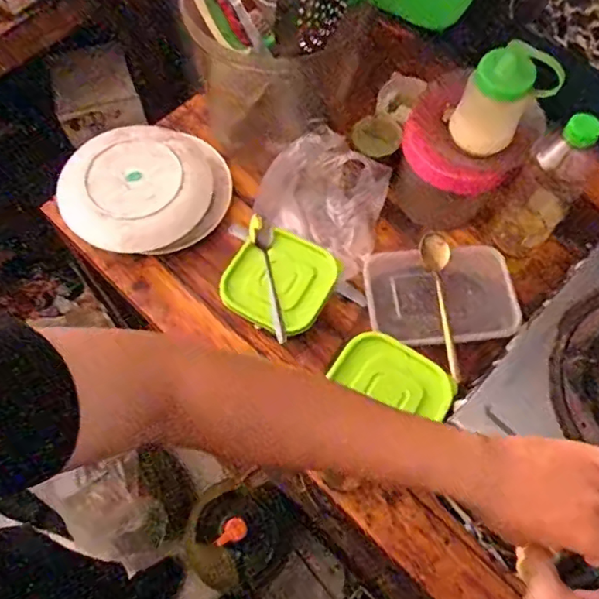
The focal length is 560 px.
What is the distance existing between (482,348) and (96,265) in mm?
516

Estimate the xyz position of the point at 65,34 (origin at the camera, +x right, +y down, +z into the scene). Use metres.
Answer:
(-0.417, -0.472, 0.993)

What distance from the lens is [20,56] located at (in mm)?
1018

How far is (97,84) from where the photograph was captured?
1.191 metres

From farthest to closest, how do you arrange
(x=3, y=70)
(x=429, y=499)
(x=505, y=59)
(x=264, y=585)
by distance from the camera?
(x=264, y=585) > (x=3, y=70) > (x=429, y=499) > (x=505, y=59)

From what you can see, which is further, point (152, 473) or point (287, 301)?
point (152, 473)

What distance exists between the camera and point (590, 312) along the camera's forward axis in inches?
24.10

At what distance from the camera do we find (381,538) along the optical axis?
0.637m

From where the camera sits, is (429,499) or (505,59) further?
(429,499)

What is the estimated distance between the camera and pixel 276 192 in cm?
74.6

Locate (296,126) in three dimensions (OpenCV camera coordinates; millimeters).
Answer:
(-5, -245, 789)

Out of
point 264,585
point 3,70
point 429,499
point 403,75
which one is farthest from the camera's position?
point 264,585

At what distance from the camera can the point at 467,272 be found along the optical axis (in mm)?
672

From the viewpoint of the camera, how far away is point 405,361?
23.45 inches

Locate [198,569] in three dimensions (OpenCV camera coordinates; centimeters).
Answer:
(-25.3, 67.8, 139.6)

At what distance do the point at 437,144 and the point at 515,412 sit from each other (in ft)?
1.041

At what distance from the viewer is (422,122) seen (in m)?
0.663

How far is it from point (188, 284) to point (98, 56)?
0.637 metres

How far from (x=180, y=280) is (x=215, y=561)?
957 millimetres

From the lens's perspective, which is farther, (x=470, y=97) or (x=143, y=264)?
(x=143, y=264)

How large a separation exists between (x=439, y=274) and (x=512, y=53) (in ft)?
0.814

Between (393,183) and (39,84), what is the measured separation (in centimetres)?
84.1

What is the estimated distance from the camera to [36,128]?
1.257 m
